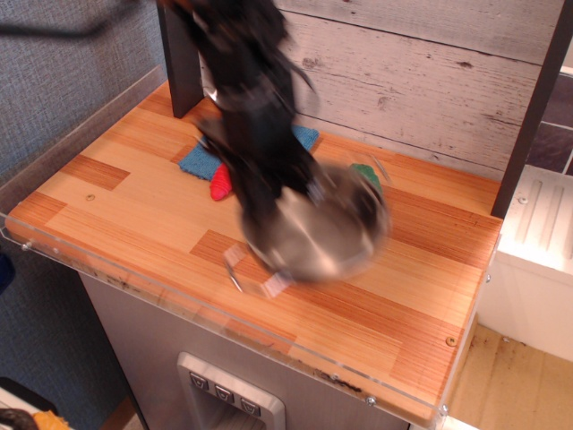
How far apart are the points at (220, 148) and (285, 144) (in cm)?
5.8
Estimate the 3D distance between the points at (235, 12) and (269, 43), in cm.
4.1
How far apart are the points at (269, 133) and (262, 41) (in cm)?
6.7
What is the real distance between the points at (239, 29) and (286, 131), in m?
0.08
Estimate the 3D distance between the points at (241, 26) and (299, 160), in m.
0.09
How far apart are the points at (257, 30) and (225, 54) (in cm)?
2.5
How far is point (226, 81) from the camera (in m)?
0.32
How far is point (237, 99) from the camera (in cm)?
31.4
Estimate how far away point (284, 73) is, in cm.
33.7
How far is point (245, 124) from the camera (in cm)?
33.3
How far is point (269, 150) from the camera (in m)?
0.35
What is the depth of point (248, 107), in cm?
32.3
